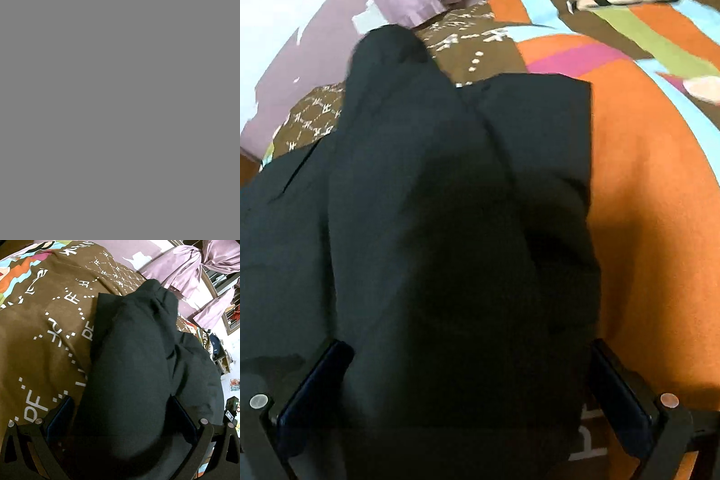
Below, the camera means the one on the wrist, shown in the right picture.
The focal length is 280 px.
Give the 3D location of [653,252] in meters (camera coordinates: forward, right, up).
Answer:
(0.097, 0.070, -0.004)

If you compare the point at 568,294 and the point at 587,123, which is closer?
the point at 568,294

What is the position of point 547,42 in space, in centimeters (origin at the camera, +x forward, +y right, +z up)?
(18.4, 5.8, 16.5)

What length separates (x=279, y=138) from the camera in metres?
0.66

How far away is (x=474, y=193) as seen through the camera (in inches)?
3.84

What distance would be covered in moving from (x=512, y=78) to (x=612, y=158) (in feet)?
0.22

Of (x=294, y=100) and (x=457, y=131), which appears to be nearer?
(x=457, y=131)

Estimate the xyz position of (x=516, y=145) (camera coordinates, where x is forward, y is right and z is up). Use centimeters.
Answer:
(11.6, 1.6, 4.1)

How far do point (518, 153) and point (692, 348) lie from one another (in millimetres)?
105

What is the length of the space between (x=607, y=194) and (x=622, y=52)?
0.965ft

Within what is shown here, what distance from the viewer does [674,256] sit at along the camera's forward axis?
0.09 meters

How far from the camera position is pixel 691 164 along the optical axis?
0.320ft

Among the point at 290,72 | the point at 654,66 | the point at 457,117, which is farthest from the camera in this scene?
the point at 290,72

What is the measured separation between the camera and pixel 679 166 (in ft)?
0.33

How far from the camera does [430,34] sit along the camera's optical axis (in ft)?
0.99

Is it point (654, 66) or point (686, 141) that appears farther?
point (654, 66)

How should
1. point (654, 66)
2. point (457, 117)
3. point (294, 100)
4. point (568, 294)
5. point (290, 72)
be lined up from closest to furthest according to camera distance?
point (568, 294)
point (457, 117)
point (654, 66)
point (290, 72)
point (294, 100)

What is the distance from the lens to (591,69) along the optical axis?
0.15 m

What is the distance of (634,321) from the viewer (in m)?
0.09

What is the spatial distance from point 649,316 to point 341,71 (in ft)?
3.59

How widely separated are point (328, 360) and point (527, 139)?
0.12 meters

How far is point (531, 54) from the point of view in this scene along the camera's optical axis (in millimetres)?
185

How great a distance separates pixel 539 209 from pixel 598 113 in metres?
0.08
